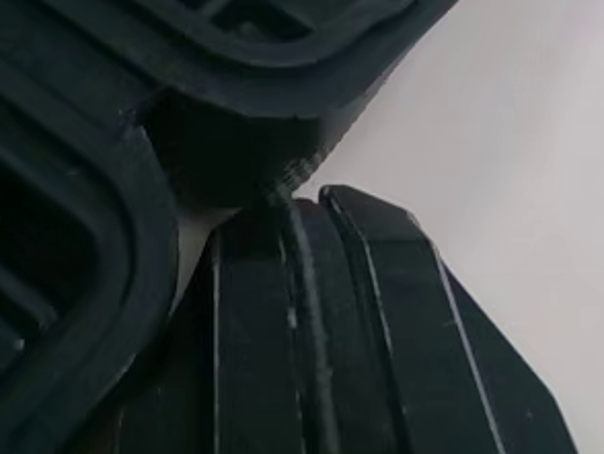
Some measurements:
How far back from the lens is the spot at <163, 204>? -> 6.6cm
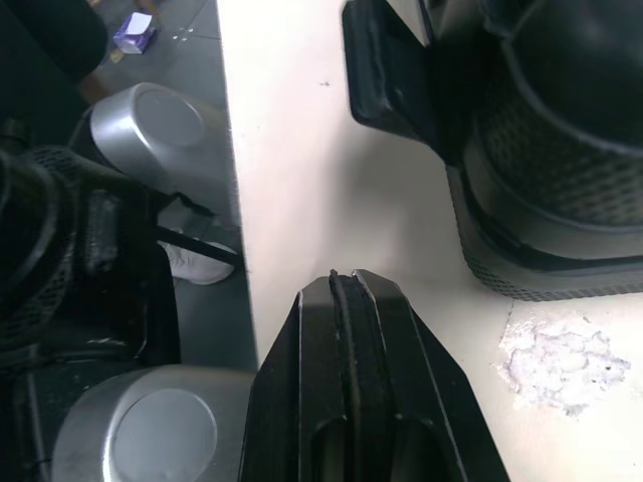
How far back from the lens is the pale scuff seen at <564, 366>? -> 8.6cm
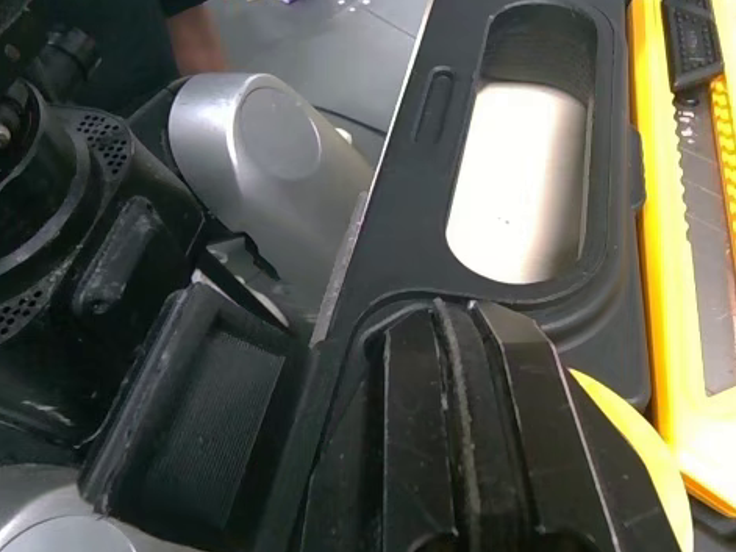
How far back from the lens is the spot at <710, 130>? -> 13.2cm
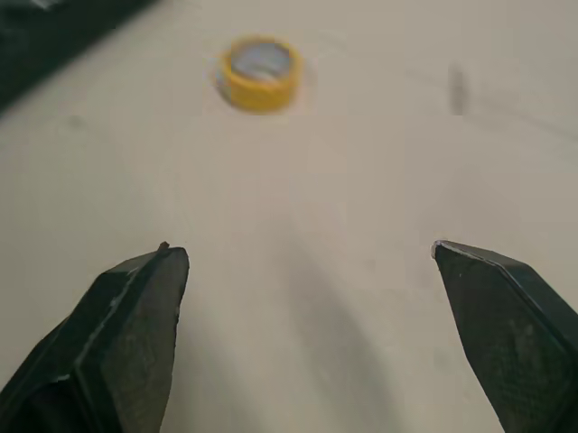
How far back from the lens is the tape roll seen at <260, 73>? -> 19.8cm
